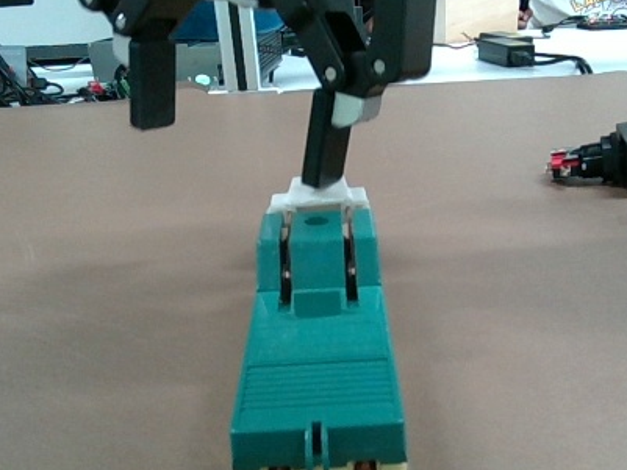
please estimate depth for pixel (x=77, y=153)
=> 53.1 cm
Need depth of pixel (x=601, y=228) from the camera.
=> 31.3 cm
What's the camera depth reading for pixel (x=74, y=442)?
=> 18.9 cm
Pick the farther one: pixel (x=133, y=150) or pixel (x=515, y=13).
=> pixel (x=515, y=13)
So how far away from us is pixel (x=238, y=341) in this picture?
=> 23.8 cm
